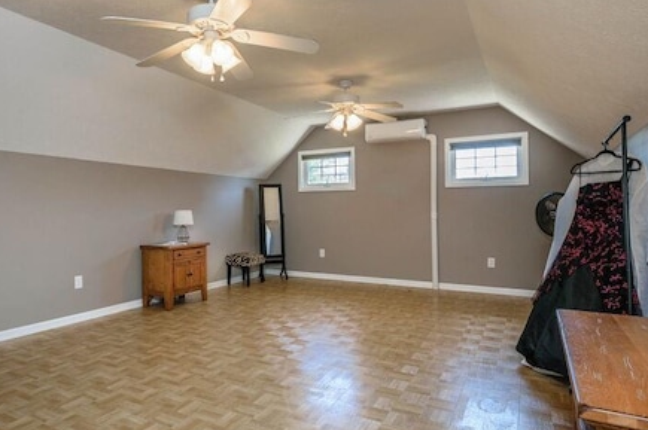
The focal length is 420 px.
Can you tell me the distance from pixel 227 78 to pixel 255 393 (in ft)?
9.51

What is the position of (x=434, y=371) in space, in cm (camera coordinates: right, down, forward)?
(72, 106, 296)

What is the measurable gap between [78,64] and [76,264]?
6.46 feet

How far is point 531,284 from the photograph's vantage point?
5578 mm

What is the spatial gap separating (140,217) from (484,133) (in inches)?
175

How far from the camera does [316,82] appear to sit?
4.30 metres

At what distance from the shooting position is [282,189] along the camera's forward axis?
699 centimetres

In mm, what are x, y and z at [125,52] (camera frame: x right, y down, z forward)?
(-1611, -1313, 3276)

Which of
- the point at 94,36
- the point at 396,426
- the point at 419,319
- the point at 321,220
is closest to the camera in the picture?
the point at 396,426

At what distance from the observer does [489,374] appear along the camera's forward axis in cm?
296

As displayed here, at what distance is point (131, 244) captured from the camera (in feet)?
15.2

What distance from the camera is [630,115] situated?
2789 millimetres

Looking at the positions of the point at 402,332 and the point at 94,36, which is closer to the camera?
the point at 94,36

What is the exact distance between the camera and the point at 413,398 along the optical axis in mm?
2523

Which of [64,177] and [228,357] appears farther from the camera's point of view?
[64,177]

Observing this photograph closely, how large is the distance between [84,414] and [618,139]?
4224mm

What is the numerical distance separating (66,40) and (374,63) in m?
2.46

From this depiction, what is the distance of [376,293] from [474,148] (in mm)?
2314

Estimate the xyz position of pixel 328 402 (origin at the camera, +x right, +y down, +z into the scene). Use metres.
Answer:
(0.01, 1.08, 2.42)

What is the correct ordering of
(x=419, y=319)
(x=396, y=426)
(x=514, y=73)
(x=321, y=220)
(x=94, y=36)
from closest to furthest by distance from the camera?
1. (x=396, y=426)
2. (x=94, y=36)
3. (x=514, y=73)
4. (x=419, y=319)
5. (x=321, y=220)

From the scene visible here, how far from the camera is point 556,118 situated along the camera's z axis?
404cm

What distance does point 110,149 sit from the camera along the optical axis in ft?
13.6

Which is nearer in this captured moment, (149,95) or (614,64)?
(614,64)
